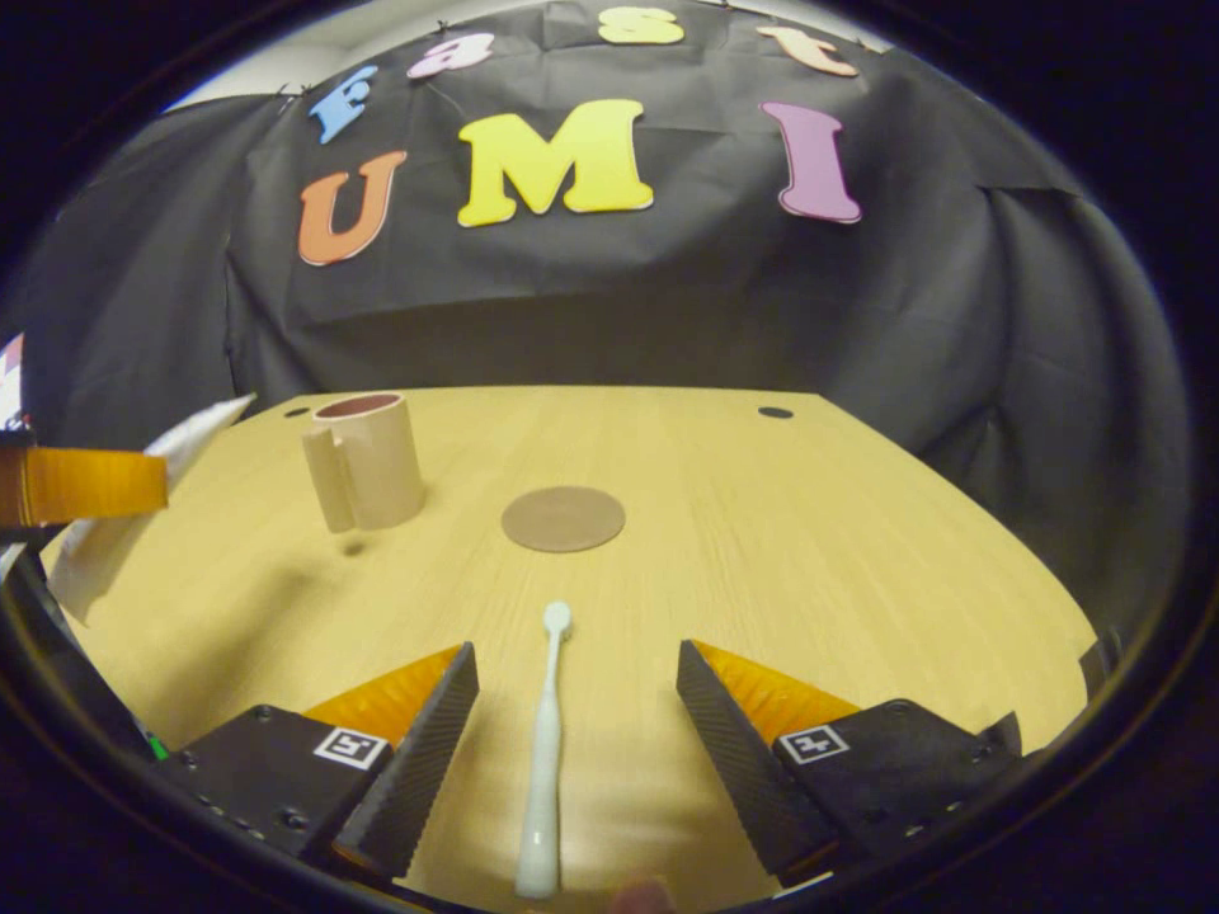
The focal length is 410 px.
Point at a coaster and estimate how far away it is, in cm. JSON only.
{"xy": [564, 518], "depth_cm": 29.0}
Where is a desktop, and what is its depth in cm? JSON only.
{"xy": [779, 532], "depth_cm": 26.0}
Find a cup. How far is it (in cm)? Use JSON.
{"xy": [368, 460], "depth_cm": 25.9}
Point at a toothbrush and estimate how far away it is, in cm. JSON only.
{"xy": [547, 743], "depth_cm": 12.3}
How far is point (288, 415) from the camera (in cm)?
64.5
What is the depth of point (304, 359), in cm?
76.0
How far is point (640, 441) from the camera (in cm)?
43.9
